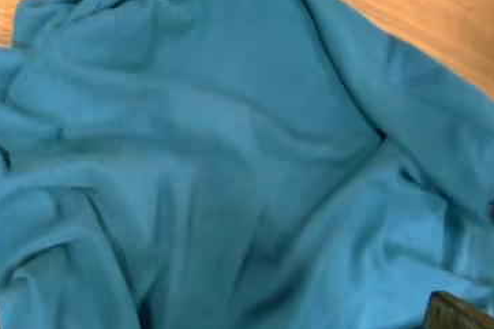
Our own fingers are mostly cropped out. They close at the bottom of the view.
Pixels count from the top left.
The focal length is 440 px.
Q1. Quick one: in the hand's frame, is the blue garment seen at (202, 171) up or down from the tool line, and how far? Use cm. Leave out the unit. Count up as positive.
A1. -7.7

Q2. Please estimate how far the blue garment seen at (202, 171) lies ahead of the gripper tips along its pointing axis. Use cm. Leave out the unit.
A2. 20.9

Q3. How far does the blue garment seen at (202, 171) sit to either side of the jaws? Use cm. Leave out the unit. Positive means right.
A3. -0.7

